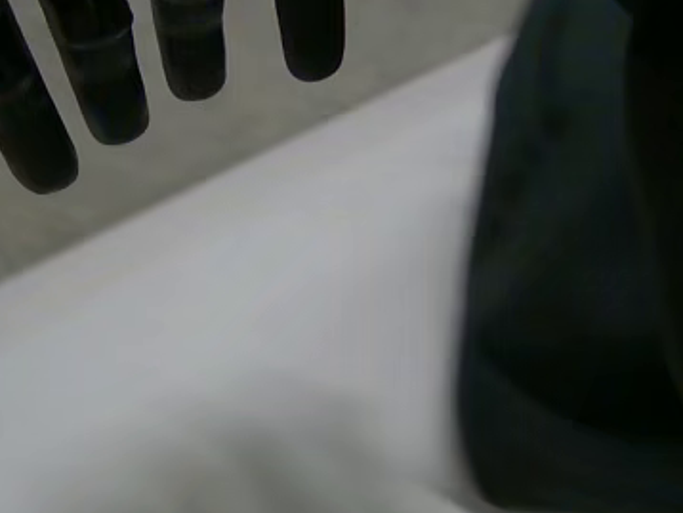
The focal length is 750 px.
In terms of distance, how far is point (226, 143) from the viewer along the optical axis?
678 millimetres

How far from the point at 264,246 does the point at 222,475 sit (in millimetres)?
210

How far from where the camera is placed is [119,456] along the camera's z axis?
0.250 meters

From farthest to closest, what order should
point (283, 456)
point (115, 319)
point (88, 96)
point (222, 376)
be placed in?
point (115, 319)
point (222, 376)
point (283, 456)
point (88, 96)

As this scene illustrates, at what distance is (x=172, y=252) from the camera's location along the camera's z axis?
0.473 meters

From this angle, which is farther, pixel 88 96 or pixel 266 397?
pixel 266 397

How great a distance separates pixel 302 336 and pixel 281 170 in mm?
319

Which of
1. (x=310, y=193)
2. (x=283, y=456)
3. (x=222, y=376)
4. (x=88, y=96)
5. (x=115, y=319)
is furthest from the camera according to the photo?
(x=310, y=193)

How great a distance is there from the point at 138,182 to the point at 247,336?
35.7 cm

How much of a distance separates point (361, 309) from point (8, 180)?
0.381 m

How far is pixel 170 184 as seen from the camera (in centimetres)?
64.7

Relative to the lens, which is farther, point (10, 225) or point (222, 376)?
point (10, 225)

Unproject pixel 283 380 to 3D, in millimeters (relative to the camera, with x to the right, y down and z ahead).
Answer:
(-21, 45, 265)

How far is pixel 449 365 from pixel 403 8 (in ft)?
2.034

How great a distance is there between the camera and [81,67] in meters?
0.162

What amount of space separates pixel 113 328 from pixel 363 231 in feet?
0.445

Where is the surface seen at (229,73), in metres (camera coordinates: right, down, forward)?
(-0.098, -0.159, 0.675)

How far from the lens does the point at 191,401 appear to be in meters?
0.271

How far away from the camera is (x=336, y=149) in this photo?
593 mm

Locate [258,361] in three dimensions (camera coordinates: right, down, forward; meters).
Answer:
(-0.032, 0.041, 0.285)

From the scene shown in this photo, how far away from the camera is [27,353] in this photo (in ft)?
1.254

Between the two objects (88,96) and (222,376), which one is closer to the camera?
(88,96)

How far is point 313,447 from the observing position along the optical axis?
21.9 centimetres
